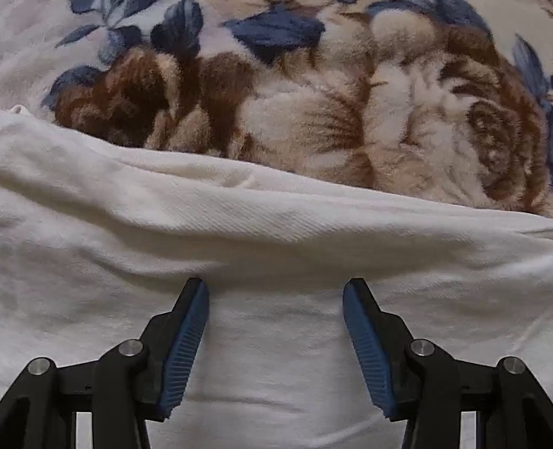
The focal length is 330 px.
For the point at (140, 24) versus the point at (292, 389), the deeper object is the point at (140, 24).
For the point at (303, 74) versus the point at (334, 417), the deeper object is the point at (303, 74).
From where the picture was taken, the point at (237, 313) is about 4.9 inches away.
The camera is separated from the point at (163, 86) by 5.5 inches.
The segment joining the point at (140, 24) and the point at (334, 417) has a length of 9.0 inches.
